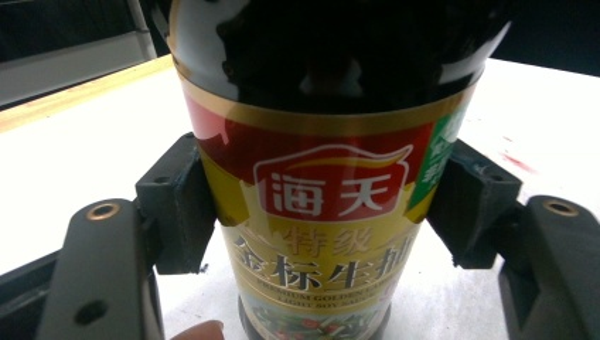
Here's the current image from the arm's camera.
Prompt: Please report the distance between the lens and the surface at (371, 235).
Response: 2.9 inches.

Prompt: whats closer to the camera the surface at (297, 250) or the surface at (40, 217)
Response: The surface at (297, 250).

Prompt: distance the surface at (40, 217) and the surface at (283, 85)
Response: 9.0 inches.

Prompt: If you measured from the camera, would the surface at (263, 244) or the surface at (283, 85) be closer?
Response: The surface at (283, 85).

